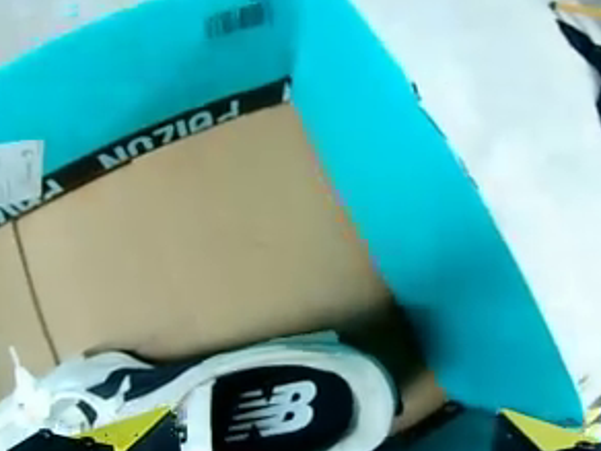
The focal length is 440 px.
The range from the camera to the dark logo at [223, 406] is 24 cm.
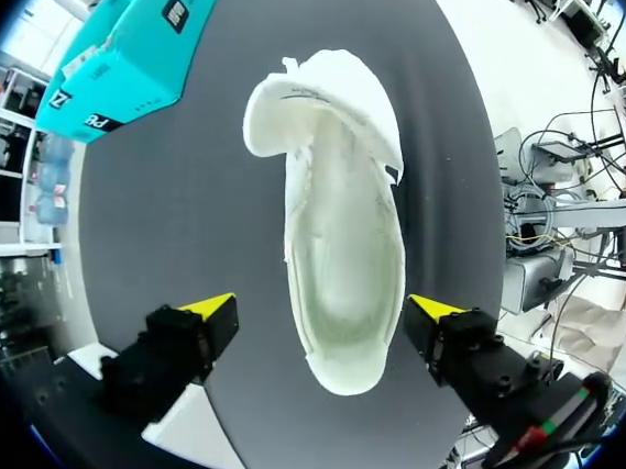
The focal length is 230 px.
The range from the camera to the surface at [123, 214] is 26 cm.
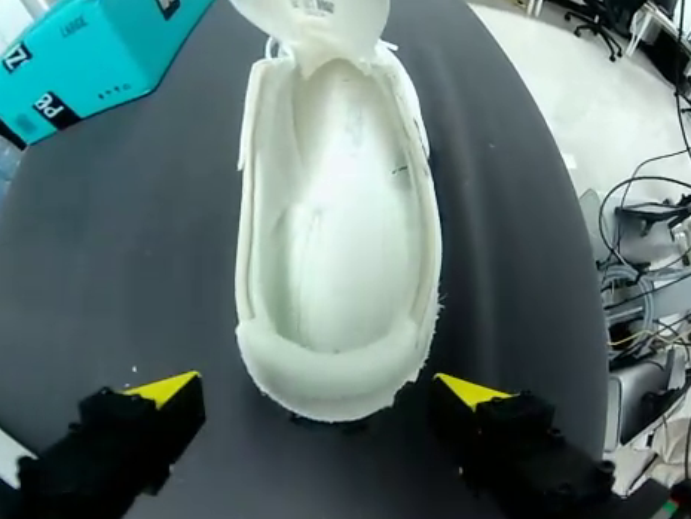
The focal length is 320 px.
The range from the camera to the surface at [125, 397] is 6 cm.
